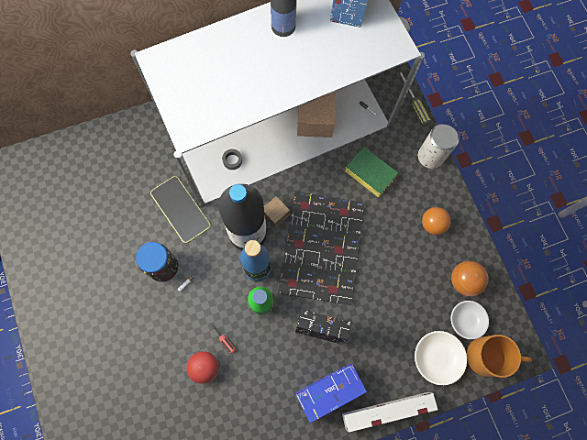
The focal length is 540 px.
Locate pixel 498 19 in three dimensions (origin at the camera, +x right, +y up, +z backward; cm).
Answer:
(96.2, 94.0, -253.8)

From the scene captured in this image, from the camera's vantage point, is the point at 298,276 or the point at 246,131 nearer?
the point at 298,276

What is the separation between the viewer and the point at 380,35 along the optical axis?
3.478ft

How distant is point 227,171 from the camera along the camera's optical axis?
1.311 meters

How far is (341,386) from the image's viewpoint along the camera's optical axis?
112.0cm

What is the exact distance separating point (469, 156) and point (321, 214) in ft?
4.283

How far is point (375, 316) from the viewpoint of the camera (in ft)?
4.045

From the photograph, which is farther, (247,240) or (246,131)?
(246,131)

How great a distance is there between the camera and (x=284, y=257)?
125.3cm

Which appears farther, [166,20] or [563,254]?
[563,254]

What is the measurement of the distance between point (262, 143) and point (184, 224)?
0.275m

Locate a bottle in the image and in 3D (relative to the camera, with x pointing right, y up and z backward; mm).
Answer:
(255, 261), at (-76, -83, -1082)

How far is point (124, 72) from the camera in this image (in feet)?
3.999

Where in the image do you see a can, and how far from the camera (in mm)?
[437, 146], 1216 mm

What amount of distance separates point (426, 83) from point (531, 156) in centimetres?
56.0

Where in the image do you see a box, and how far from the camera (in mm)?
(330, 392), 1116 mm

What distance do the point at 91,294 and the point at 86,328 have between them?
0.076 meters

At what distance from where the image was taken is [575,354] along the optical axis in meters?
2.139

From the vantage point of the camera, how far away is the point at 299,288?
123.5 centimetres

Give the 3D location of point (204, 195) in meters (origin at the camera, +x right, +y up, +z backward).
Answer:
(-0.214, 0.058, -1.294)
